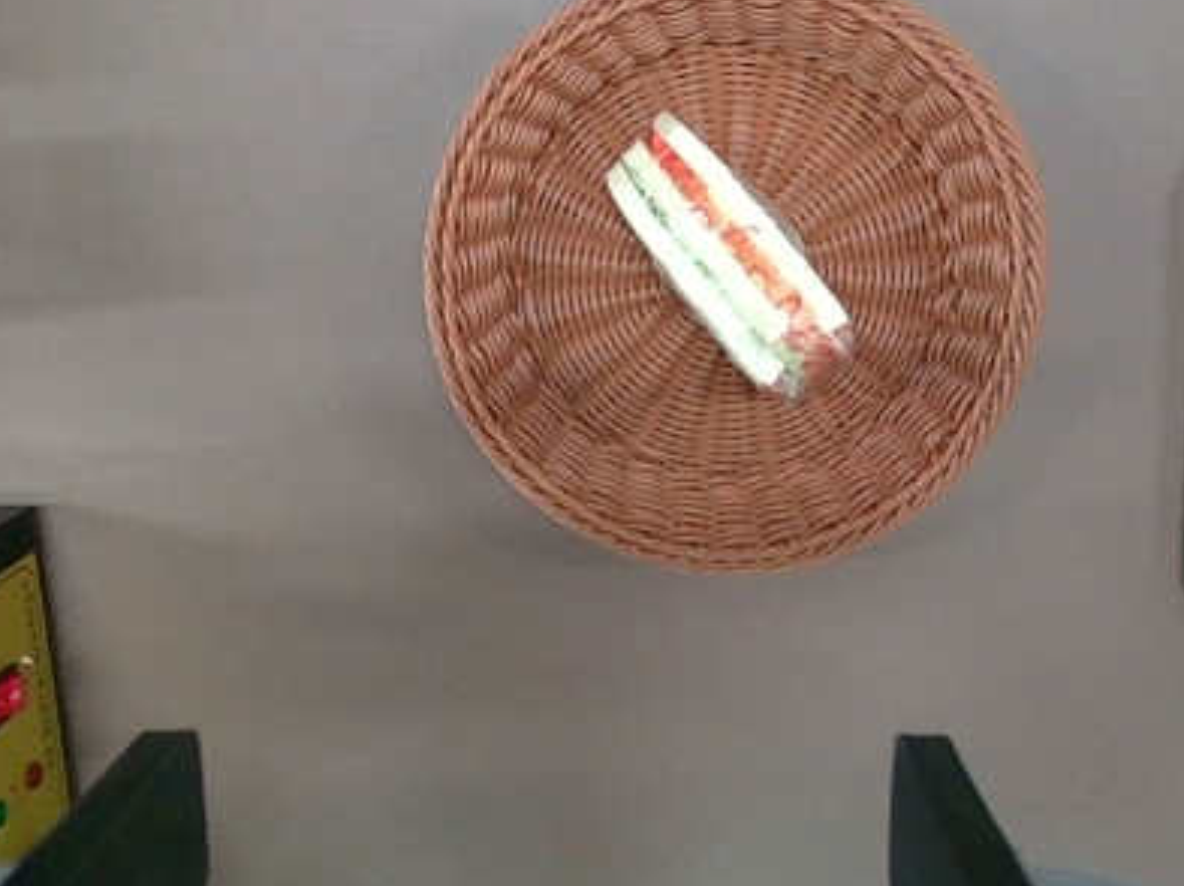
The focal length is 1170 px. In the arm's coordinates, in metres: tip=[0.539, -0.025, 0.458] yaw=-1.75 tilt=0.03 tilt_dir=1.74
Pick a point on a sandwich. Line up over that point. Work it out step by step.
Sandwich: pixel (727, 257)
Spot straight below the gripper: (641, 326)
Gap right in the image ≈ 0.040 m
Gap up in the image ≈ 0.041 m
Image right, in the arm's axes = (cos(yaw), sin(yaw)) = (cos(-1.75), sin(-1.75)) = (-0.178, -0.984)
Image up, in the arm's axes = (-sin(yaw), cos(yaw)) = (0.984, -0.178)
Move = gap right × image right + gap up × image up = 0.040 × (-0.178, -0.984) + 0.041 × (0.984, -0.178) = (0.033, -0.047) m
New position = tip + move = (0.539, -0.025) + (0.033, -0.047) = (0.572, -0.072) m
Length of the move = √(0.033² + (-0.047)²) = 0.057 m
Lined up already (within 0.02 m)? 0.057 ≥ 0.02, so no
